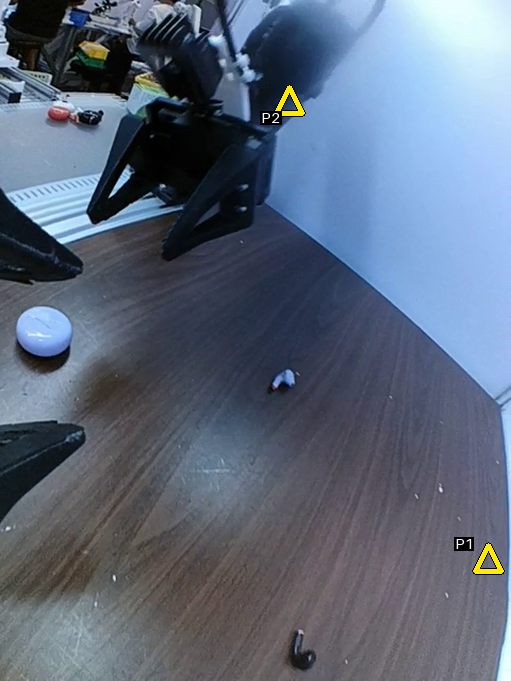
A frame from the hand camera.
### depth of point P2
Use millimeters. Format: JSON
{"answer_mm": 240}

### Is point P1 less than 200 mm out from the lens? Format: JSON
{"answer": false}

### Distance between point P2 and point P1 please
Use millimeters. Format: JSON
{"answer_mm": 556}

